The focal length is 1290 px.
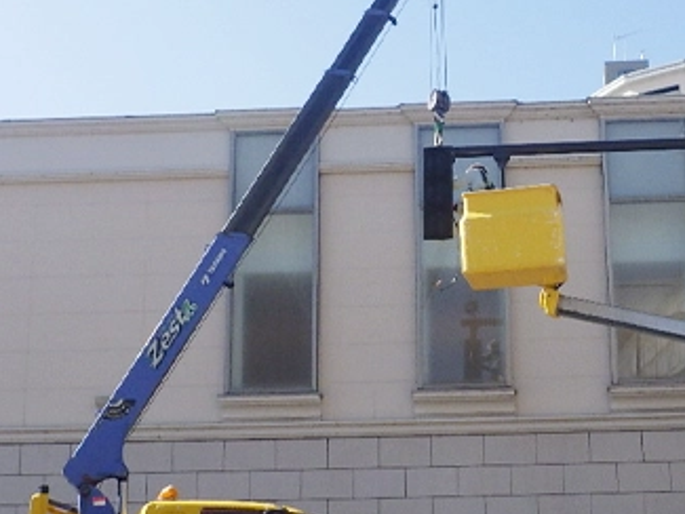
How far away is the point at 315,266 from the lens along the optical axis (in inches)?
868

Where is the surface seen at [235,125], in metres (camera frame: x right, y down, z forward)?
(-1.85, -2.29, 22.66)

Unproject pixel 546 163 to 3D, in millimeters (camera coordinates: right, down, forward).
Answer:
(3516, -1616, 21986)

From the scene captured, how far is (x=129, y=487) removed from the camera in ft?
70.1

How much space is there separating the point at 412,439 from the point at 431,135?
5.30 m

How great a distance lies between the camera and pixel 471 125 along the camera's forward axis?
73.4 feet

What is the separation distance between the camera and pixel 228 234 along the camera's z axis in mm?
14227

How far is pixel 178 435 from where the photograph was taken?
2137 centimetres

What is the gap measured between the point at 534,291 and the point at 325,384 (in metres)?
3.81

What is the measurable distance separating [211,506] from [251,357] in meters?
9.56

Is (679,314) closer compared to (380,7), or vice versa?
(380,7)

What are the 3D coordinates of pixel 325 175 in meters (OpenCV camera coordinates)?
(-0.28, -1.40, 22.43)

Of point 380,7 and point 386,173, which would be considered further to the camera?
point 386,173

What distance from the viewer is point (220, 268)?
14107mm

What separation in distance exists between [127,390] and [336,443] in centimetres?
811

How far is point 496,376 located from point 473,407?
0.71 meters

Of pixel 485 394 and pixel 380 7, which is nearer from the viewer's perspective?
pixel 380 7

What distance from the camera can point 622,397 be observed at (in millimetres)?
20636

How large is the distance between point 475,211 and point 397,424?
1090 cm

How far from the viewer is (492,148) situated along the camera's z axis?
40.4 ft

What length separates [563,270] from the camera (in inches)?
416
